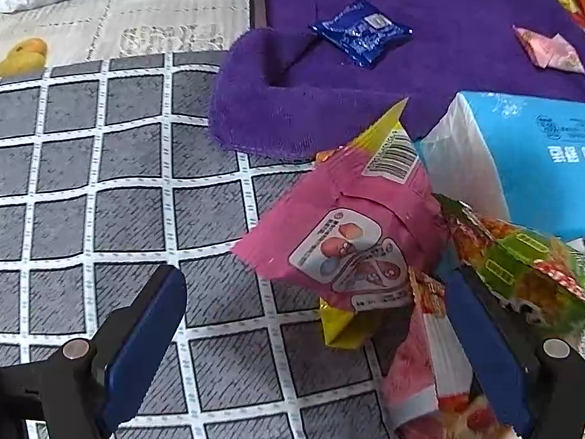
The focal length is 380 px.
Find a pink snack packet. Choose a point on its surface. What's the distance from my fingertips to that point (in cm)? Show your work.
Where the fingertips would meet: pixel (314, 267), depth: about 13.1 cm
Pink snack packet: pixel (348, 234), depth: about 12.3 cm
Forward = object depth - fingertip depth = 12.3 - 13.1 = -0.8 cm
Right of the fingertips: about 1.1 cm
Down from the fingertips: about -1.3 cm
Straight-line distance = sqrt(forward^2 + right^2 + down^2) = sqrt((-0.8)^2 + 1.1^2 + (-1.3)^2) = 1.9 cm
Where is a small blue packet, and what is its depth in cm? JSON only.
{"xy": [361, 32], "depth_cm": 25.3}
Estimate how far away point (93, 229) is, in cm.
16.8
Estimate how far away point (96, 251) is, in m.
0.163
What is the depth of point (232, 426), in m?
0.134
